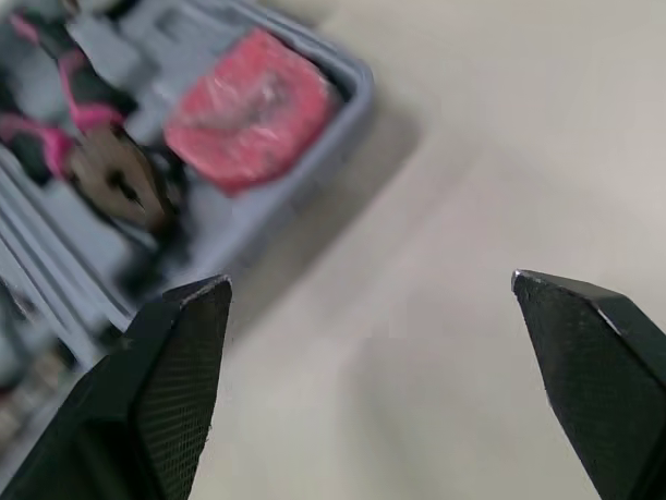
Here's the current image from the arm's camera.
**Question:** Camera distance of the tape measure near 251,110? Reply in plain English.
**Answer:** Somewhere near 14.8 cm.

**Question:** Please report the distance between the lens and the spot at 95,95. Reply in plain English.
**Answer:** Close to 18.3 cm.

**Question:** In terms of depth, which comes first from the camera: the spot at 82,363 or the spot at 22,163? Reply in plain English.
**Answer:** Going with the spot at 82,363.

